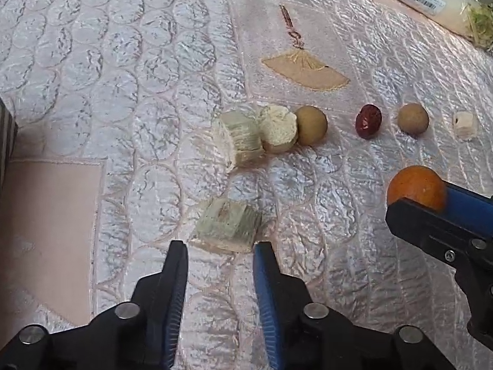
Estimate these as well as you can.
Question: Can you confirm whether the pale cut chunk is wider than 1.8 cm?
Answer: yes

Question: Which horizontal direction does the pale cut chunk take toward the tan round fruit located at (310, 125) in this image, right or left?
Answer: right

Question: Is the red date on the right-hand or left-hand side of the pale cut chunk in this picture?
Answer: right

Question: For moving the pale cut chunk to the tan round fruit located at (310, 125), state the direction in the image: up or down.
Answer: up

Question: To reach the red date in this image, which way should the pale cut chunk go vertically?
Answer: up

